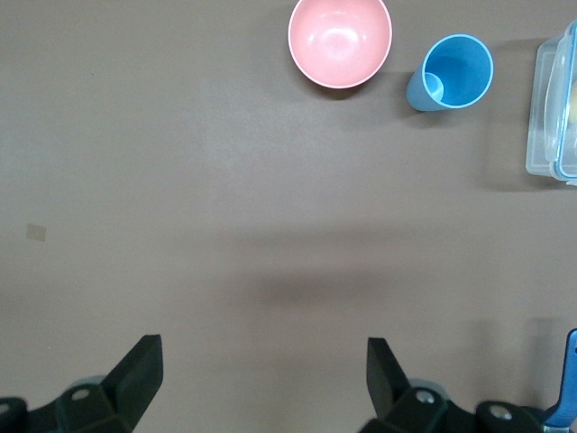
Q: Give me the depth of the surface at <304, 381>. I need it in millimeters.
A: Looks like 576 mm.
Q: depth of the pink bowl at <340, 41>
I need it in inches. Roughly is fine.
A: Maybe 19 in.
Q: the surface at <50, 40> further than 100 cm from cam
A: No.
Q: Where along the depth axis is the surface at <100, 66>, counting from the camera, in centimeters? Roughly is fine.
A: 51 cm, roughly.
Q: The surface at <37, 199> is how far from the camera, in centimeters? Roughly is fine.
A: The surface at <37, 199> sits about 54 cm away.
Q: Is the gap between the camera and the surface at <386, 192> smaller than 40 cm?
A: No.
